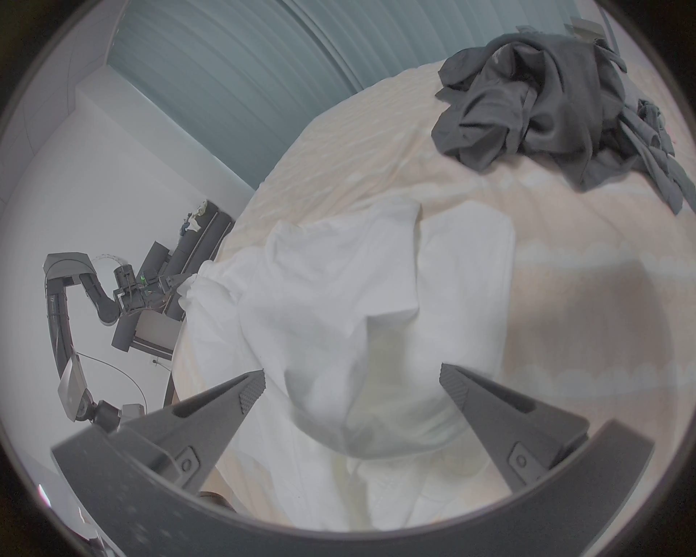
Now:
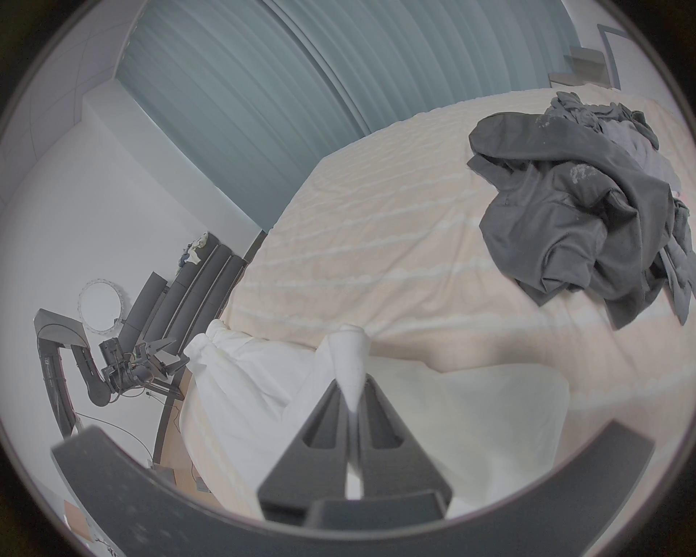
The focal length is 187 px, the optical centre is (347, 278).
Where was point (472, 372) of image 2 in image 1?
[406, 231]
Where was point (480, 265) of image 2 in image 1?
[425, 155]
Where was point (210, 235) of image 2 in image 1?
[209, 203]
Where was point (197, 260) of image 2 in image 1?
[197, 228]
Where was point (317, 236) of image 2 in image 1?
[298, 173]
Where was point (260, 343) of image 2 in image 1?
[236, 256]
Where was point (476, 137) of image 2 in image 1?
[444, 72]
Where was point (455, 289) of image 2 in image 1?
[398, 174]
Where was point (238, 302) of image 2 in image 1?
[228, 243]
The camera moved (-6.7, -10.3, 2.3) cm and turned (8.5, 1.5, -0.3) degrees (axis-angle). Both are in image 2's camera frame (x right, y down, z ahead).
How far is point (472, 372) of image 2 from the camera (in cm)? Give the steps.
Match in image 1: (406, 231)
Lens distortion: too large to triangulate
Depth by eye ≈ 14.0 cm
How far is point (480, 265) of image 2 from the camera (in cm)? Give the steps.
Match in image 1: (425, 155)
Lens distortion: too large to triangulate
Depth by eye ≈ 19.1 cm
